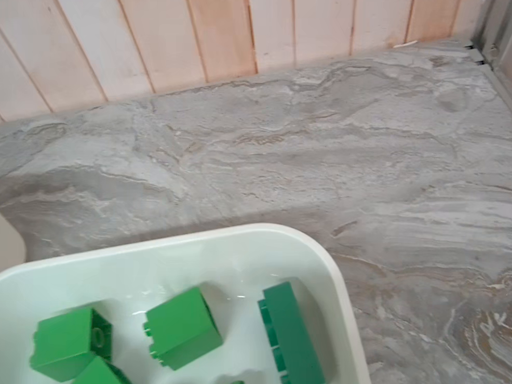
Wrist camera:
Query: What's the depth to the green lego at pixel (180,326)?
1. 90.2in
2. 8.8in
3. 41.6in
4. 19.2in
Result: 2.
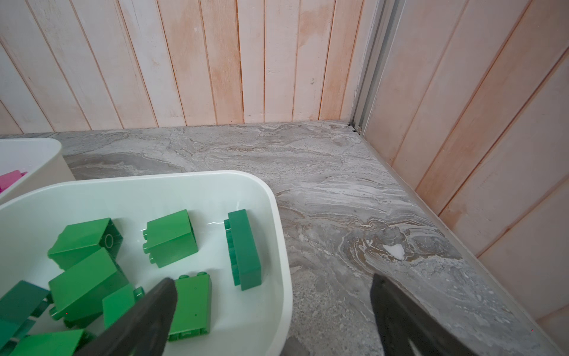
Query: What's the depth to the green lego at pixel (169,245)?
1. 13.9in
2. 7.3in
Result: 2.
